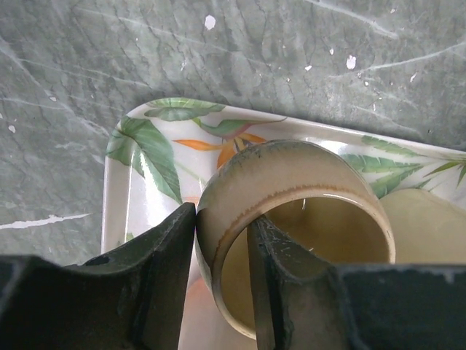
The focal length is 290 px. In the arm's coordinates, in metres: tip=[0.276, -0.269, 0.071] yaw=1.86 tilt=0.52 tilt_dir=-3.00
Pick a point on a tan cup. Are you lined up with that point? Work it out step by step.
Tan cup: pixel (272, 174)
Spot straight below the gripper: (234, 212)
Offset right in the picture ≈ 0.016 m
Offset up in the picture ≈ 0.026 m
Picture right, in the arm's axes = (cos(yaw), sin(yaw)) = (cos(1.86), sin(1.86)) = (-0.285, 0.958)
Picture up, in the arm's axes = (-sin(yaw), cos(yaw)) = (-0.958, -0.285)
Move = offset right * picture right + offset up * picture up = 0.016 * (-0.285, 0.958) + 0.026 * (-0.958, -0.285) = (-0.029, 0.008) m
New position = tip + move = (0.276, -0.269) + (-0.029, 0.008) = (0.247, -0.261) m
Distance to move = sqrt((-0.029)^2 + 0.008^2) = 0.030 m
Lined up (within 0.02 m)? 0.030 >= 0.02, so no
